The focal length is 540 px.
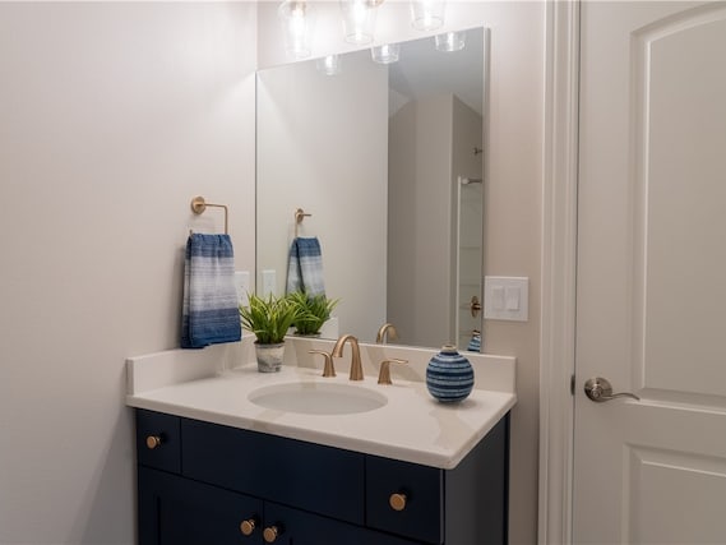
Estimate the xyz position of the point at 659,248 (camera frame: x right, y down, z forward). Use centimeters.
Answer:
(75, -6, 136)

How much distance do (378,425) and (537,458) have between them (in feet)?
1.81

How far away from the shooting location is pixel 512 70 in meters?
1.51

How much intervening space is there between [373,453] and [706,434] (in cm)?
84

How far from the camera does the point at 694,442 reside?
133 centimetres

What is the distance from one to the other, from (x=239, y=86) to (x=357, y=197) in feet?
1.86

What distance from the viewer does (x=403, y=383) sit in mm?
1615

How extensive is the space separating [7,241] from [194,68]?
0.78m

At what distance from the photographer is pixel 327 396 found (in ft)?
5.27

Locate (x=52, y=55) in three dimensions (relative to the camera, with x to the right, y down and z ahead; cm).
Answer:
(-74, -52, 127)

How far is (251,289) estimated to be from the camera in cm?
191

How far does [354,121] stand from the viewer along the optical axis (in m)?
1.82

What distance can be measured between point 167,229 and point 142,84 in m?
0.41

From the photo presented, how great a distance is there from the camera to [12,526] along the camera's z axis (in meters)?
1.21

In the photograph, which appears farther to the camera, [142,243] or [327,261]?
[327,261]

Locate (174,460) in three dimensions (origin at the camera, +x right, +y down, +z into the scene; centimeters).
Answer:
(-50, 50, 142)

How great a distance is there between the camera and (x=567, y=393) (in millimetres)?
1447

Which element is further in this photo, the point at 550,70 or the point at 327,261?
the point at 327,261

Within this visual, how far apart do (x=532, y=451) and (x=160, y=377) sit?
42.4 inches

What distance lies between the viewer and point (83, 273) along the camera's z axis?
134 centimetres
